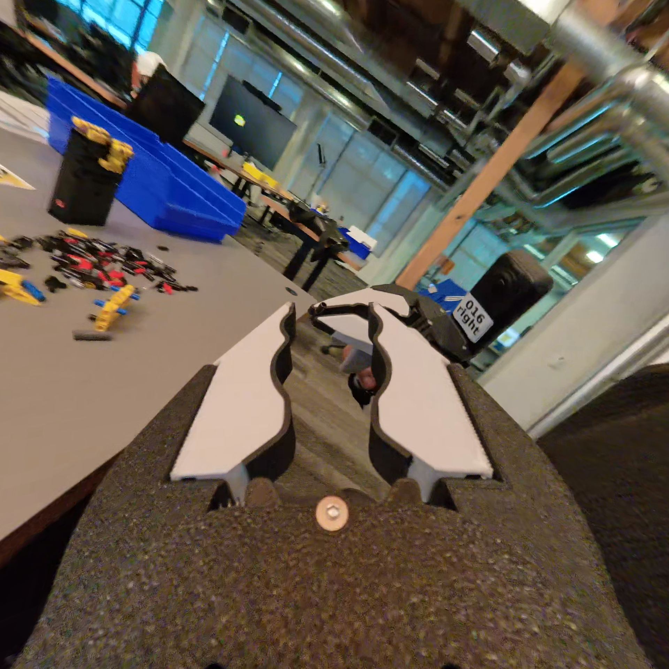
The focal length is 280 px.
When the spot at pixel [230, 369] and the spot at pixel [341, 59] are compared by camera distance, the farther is the spot at pixel [341, 59].
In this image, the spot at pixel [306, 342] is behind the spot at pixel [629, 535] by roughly 7.0 feet.
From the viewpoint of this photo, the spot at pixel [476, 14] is 6.6 feet away.
